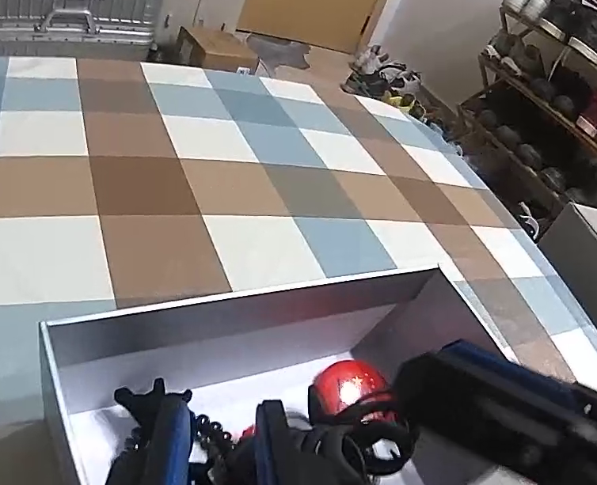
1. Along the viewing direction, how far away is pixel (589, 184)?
The camera is 52.7 inches from pixel (589, 184).
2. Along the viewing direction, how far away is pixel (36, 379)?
The camera is 6.8 inches from pixel (36, 379).
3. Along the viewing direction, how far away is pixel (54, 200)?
The camera is 10.1 inches from pixel (54, 200).
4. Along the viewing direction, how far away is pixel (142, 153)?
The camera is 12.7 inches from pixel (142, 153).
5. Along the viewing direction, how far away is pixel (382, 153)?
The camera is 18.4 inches from pixel (382, 153).
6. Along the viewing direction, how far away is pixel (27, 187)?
The camera is 10.1 inches from pixel (27, 187).
